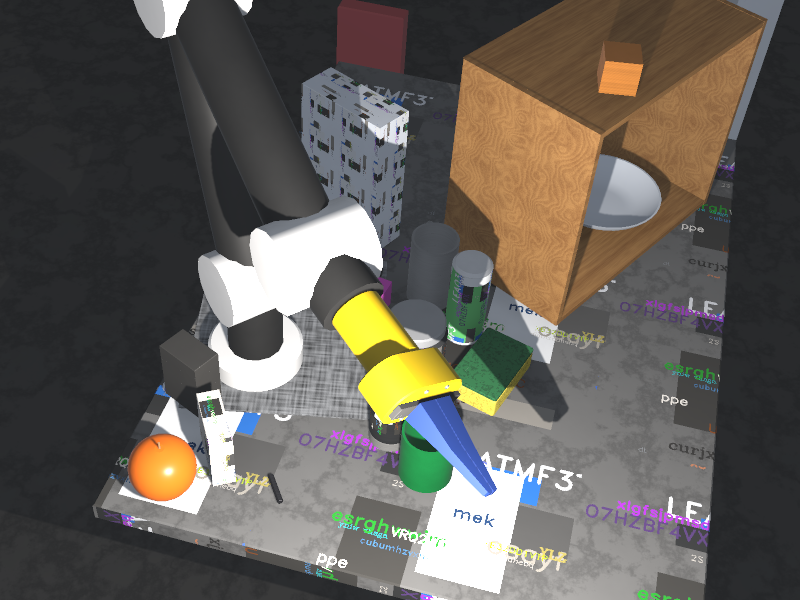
Find the depth of the box at (189, 369).
1.3 metres.
Which sits closer to the camera, the spot at pixel (101, 265) or the block at (619, 68), in this frame?
The block at (619, 68).
Length of the straight line joining the block at (619, 68) and the spot at pixel (550, 552)?
0.6 metres.
Check whether the spot at pixel (525, 506) lies at a greater depth than the spot at pixel (725, 209). (yes/no)
No.
please estimate depth for the mug at (431, 266)
1.5 metres.
